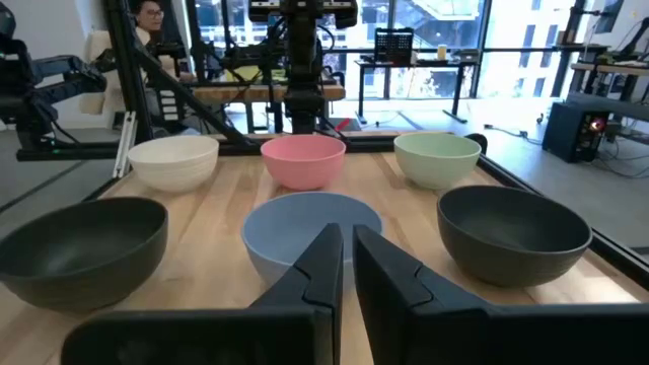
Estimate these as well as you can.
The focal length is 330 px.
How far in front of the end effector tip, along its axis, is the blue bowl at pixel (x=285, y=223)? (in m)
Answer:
Approx. 0.257 m.
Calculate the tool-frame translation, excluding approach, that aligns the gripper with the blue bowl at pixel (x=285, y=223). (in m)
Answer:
Move the gripper 0.056 m left and 0.130 m down.
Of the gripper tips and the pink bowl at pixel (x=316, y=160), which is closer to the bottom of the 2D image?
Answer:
The gripper tips are closer to the bottom edge than the pink bowl at pixel (x=316, y=160).
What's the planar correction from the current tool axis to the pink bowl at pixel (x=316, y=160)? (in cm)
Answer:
Go 2.1 cm left and 9.8 cm down.
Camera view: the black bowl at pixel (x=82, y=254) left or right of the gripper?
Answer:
Left, judging by the image.
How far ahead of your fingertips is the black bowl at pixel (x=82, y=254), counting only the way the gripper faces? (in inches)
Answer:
8.6 in.
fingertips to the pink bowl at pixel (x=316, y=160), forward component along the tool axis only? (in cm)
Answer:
41.1 cm in the pointing direction.
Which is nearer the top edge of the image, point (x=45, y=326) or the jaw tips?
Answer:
The jaw tips are nearer the top of the image than point (x=45, y=326).
